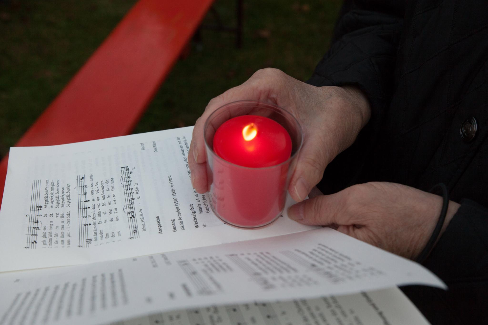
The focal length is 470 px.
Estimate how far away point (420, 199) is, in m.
0.316
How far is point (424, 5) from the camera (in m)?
0.357
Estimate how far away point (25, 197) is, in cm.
33.5
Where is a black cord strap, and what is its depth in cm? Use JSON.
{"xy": [438, 224], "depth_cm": 30.4}
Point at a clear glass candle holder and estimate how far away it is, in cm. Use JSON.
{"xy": [249, 182], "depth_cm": 29.5}
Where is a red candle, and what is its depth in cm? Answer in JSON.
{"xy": [250, 170], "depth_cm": 28.6}
